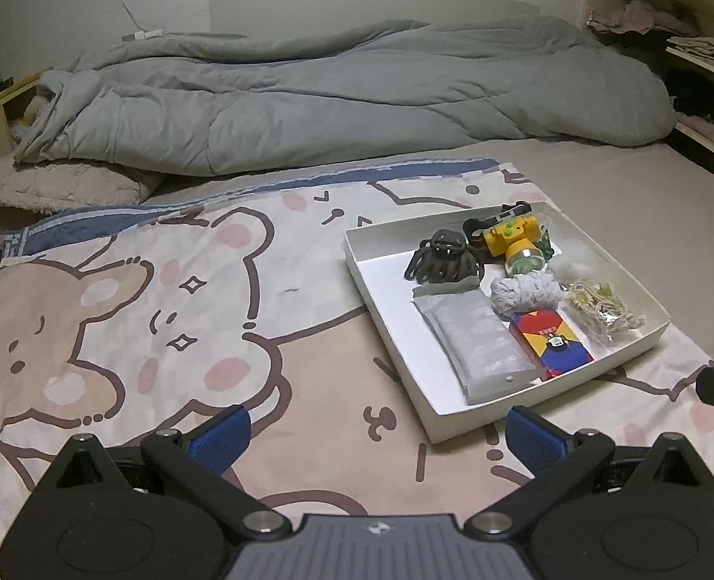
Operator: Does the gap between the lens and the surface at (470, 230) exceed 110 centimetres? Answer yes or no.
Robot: No.
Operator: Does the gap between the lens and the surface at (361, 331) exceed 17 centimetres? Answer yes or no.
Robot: Yes.
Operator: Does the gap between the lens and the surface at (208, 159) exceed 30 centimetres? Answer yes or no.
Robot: Yes.
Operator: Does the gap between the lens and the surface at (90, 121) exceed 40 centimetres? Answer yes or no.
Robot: Yes.
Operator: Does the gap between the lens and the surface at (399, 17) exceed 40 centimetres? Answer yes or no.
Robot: Yes.
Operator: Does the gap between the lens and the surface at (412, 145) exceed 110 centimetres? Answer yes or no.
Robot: No.
